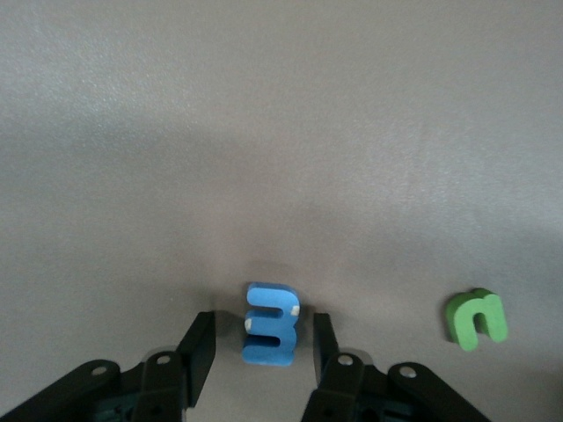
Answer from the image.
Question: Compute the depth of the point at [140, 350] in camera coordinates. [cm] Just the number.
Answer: 15.8

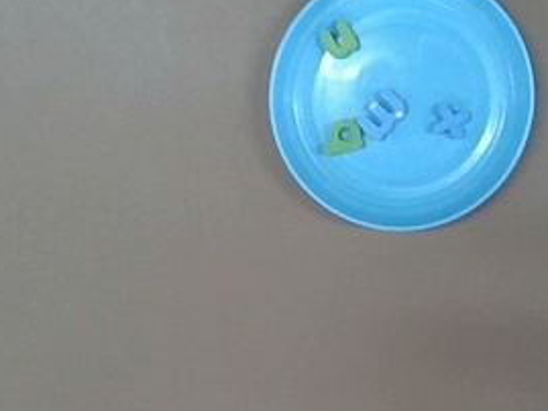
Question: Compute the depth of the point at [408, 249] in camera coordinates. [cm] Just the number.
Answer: 63.6

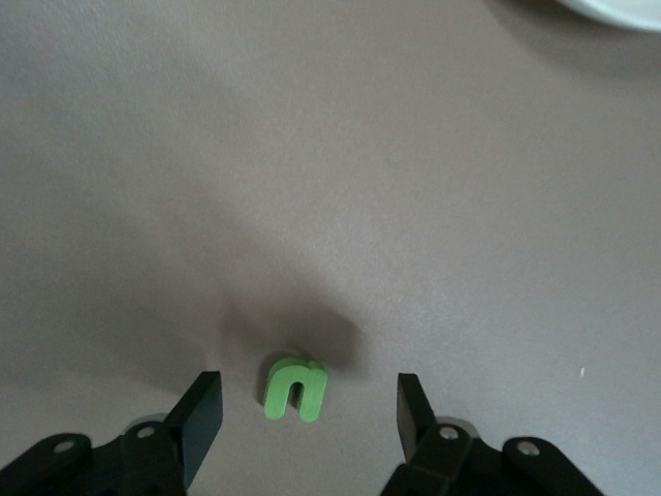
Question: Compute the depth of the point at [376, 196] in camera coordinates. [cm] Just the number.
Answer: 16.5

